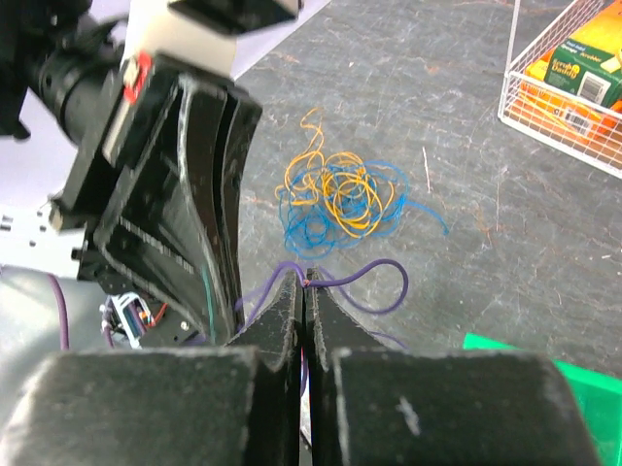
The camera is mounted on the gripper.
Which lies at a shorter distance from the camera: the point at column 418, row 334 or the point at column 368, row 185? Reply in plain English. Comparing how far the point at column 418, row 334 and the point at column 368, row 185 are from the camera, the nearer is the point at column 418, row 334.
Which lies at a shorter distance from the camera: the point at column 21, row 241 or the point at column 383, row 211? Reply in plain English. Comparing how far the point at column 21, row 241 and the point at column 383, row 211 are from the camera, the nearer is the point at column 21, row 241.
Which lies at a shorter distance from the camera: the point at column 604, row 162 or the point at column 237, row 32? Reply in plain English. Comparing how far the point at column 604, row 162 and the point at column 237, row 32 are from the camera, the nearer is the point at column 237, row 32.
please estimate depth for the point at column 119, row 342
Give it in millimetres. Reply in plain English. The camera sees the point at column 119, row 342 at a depth of 513 millimetres.
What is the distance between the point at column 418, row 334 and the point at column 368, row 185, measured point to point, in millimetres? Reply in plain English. The point at column 368, row 185 lies at a distance from the point at column 418, row 334 of about 194 millimetres.
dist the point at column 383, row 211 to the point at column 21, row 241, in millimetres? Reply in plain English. distance from the point at column 383, row 211 to the point at column 21, row 241 is roughly 388 millimetres
